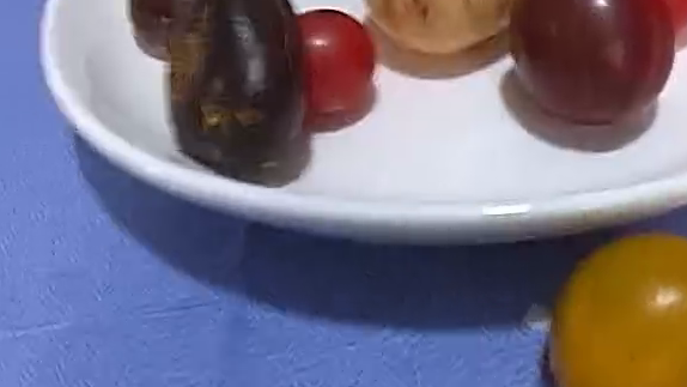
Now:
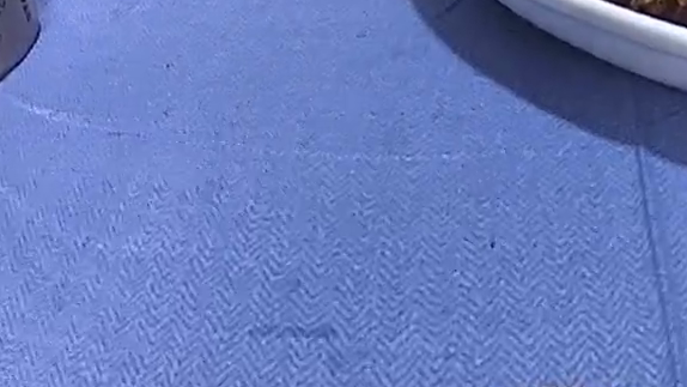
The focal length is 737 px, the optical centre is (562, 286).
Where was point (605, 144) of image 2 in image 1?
[205, 292]
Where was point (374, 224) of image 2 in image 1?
out of view
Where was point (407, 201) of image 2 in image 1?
out of view
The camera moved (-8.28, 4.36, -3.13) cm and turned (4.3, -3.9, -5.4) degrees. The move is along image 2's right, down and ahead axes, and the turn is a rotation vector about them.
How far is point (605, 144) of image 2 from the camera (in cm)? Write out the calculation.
Same point in image 1: (205, 292)
Lens distortion: too large to triangulate
Depth ≈ 19.1 cm
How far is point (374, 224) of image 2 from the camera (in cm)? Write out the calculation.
Same point in image 1: out of view, so can't triangulate
Depth ≈ 16.6 cm
